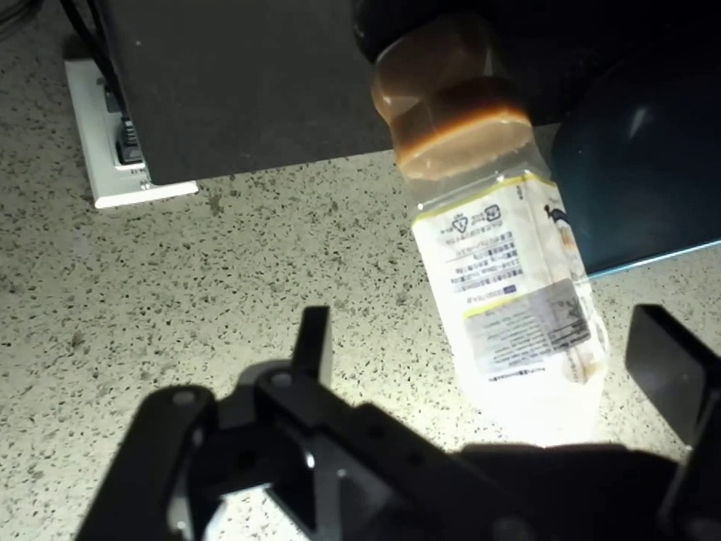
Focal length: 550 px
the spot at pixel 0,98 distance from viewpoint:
403 millimetres
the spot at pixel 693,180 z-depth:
261 millimetres
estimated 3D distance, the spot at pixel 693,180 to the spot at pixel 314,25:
192 millimetres
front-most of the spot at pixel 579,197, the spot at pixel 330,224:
the spot at pixel 579,197
